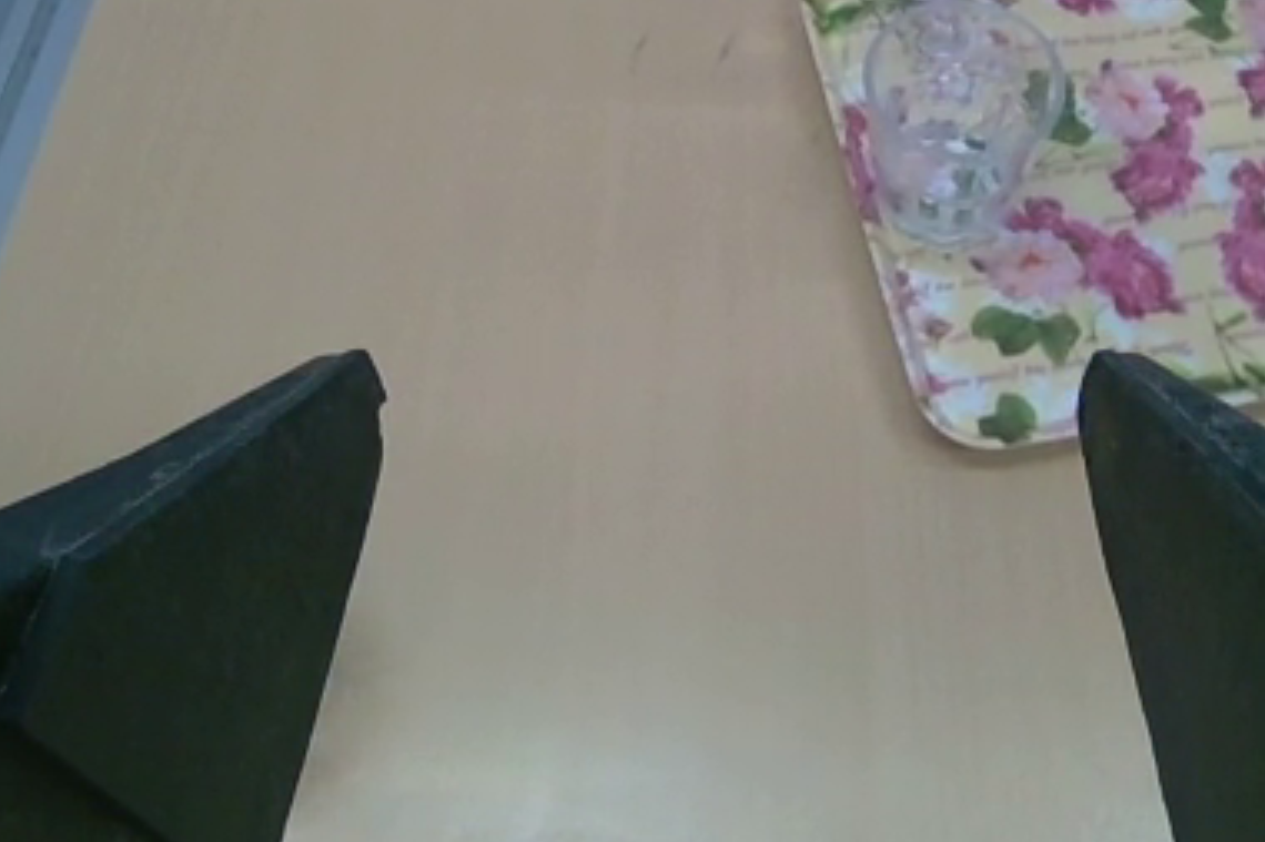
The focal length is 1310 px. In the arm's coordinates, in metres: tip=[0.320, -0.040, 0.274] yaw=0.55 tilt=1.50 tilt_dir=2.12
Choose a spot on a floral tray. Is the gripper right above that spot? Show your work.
Floral tray: at (1226, 217)
Where the gripper would land: (729, 825)
Offset right in the image ≈ 0.177 m
Offset up in the image ≈ 0.202 m
Image right, in the arm's axes = (cos(yaw), sin(yaw)) = (cos(0.55), sin(0.55)) = (0.853, 0.523)
Image up, in the arm's axes = (-sin(yaw), cos(yaw)) = (-0.523, 0.853)
Move = offset right × image right + offset up × image up = 0.177 × (0.853, 0.523) + 0.202 × (-0.523, 0.853) = (0.045, 0.265) m
New position = tip + move = (0.320, -0.040) + (0.045, 0.265) = (0.365, 0.225) m
Distance to move = √(0.045² + 0.265²) = 0.269 m
Lined up (within 0.02 m)? 0.269 ≥ 0.02, so no
